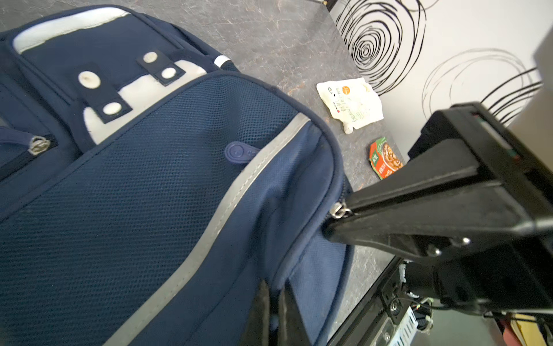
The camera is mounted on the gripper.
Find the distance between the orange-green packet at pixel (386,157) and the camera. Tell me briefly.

Maybe 21.3 inches.

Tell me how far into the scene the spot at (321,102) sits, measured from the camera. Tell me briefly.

About 19.0 inches.

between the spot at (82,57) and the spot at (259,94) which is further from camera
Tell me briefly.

Probably the spot at (82,57).

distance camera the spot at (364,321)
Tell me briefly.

About 14.0 inches.

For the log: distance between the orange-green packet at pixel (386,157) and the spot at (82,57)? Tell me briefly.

About 24.4 inches, straight-line.

